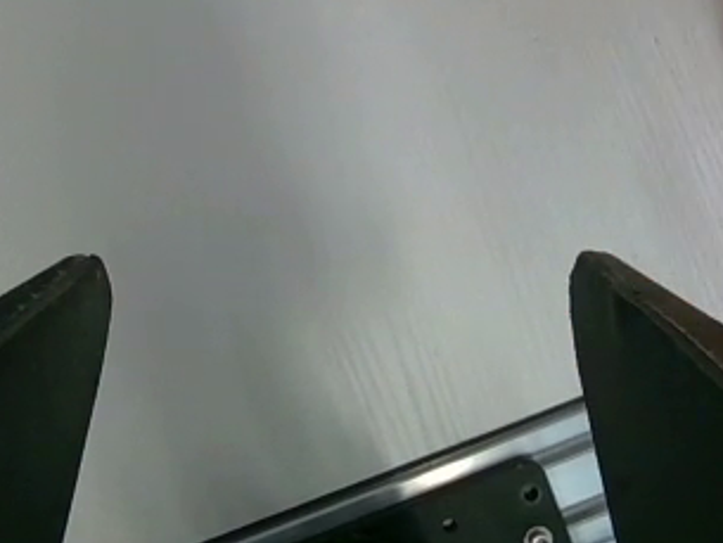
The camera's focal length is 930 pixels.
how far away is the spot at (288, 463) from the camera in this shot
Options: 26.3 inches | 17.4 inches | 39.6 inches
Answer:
17.4 inches
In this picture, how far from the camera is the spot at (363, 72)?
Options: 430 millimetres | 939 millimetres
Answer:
430 millimetres
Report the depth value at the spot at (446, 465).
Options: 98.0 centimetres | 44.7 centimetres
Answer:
44.7 centimetres
